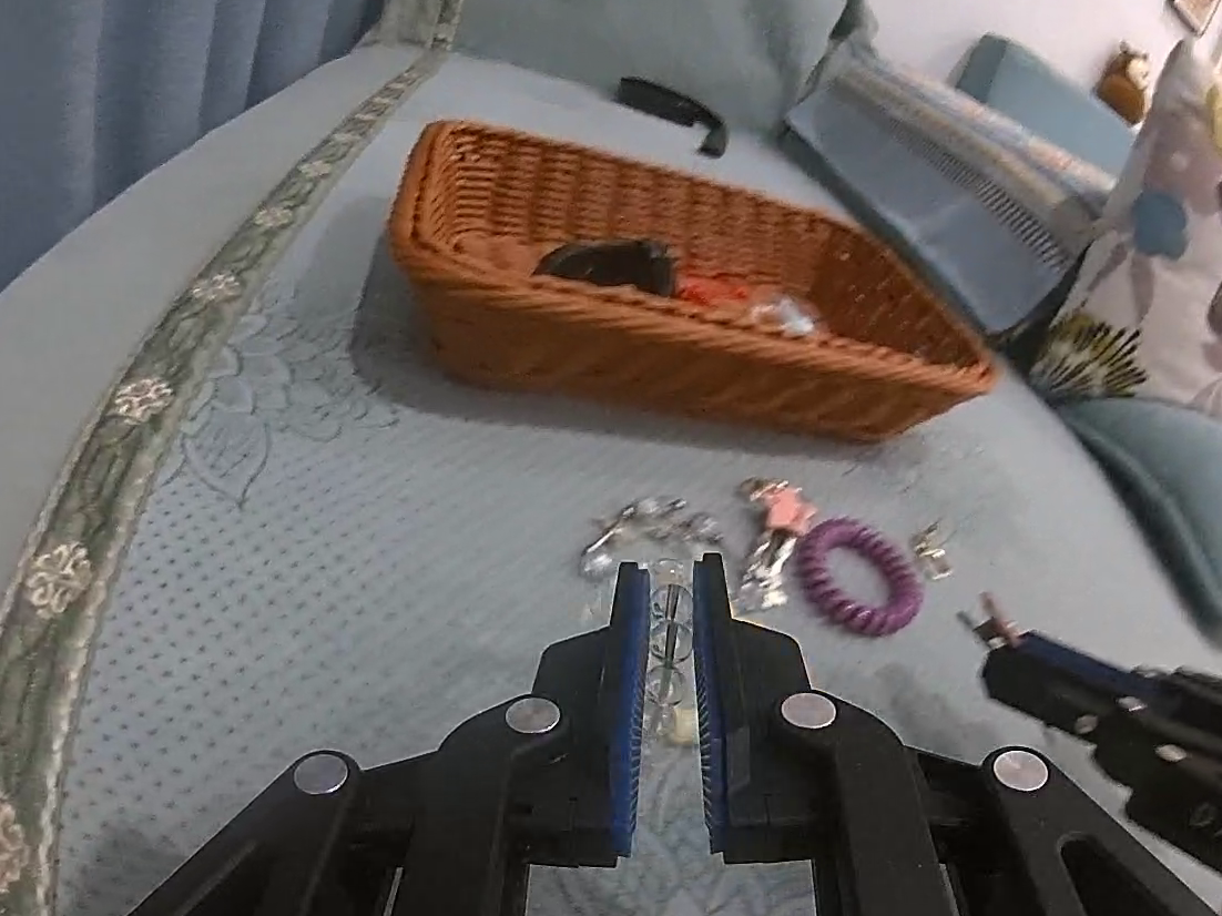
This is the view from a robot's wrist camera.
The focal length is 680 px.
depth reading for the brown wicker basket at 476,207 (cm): 36.0
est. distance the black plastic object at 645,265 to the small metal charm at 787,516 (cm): 12.1
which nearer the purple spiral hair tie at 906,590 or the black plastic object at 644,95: purple spiral hair tie
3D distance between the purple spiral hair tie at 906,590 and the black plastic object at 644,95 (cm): 95.7
